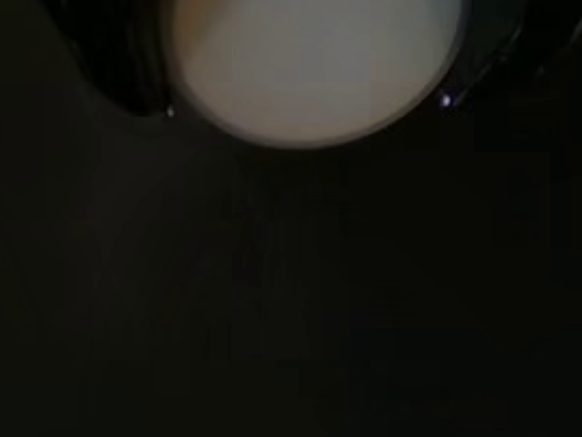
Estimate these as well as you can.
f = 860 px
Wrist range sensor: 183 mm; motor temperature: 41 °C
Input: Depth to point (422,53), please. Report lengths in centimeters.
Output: Roughly 8.7 cm
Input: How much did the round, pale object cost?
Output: I can't tell its price from a photo.
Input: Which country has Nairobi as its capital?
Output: Kenya
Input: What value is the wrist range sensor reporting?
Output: 183 mm
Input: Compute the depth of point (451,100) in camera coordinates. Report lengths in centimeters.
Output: Roughly 9.9 cm
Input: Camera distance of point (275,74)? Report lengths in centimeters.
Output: Roughly 8.8 cm
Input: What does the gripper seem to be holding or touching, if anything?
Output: Possibly a pale, round object between its fingers, but contact isn't clear.
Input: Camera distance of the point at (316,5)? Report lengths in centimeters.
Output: Roughly 8.4 cm
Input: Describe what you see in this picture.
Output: A very dark view with a pale, rounded shape at the top, flanked by dark, shiny gripper fingers.
